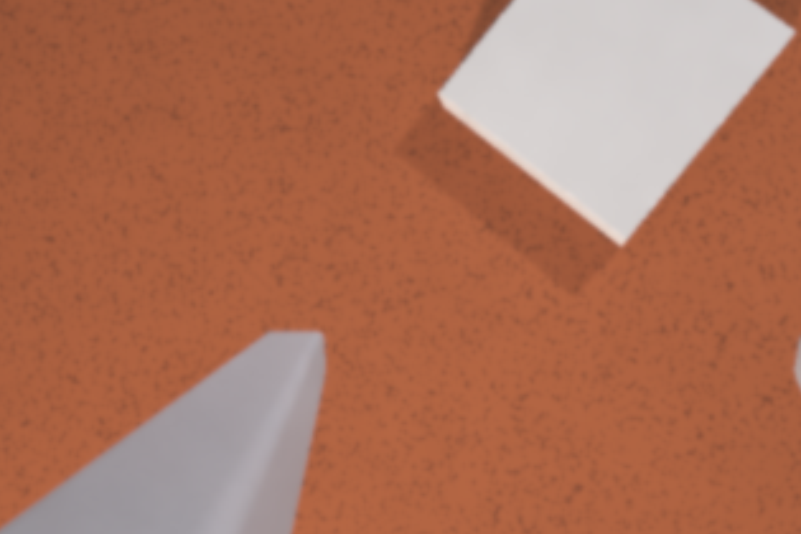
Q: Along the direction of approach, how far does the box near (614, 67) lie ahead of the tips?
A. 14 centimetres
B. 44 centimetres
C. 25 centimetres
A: C
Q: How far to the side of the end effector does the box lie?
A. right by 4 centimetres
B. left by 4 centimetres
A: A
